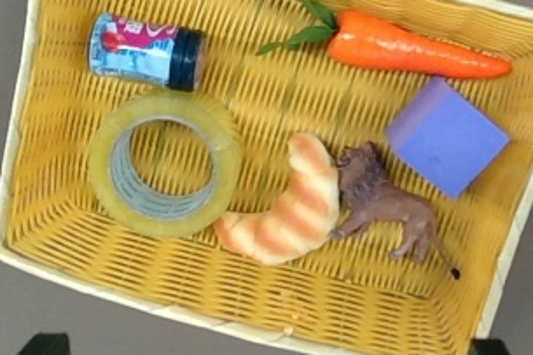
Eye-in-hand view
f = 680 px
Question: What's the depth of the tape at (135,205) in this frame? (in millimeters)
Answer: 513

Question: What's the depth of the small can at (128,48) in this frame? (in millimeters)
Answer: 492

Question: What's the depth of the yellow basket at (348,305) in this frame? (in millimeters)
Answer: 551

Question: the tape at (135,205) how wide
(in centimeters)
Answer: 11.1

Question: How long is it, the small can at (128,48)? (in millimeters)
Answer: 83

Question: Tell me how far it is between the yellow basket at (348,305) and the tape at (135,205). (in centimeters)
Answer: 18.9

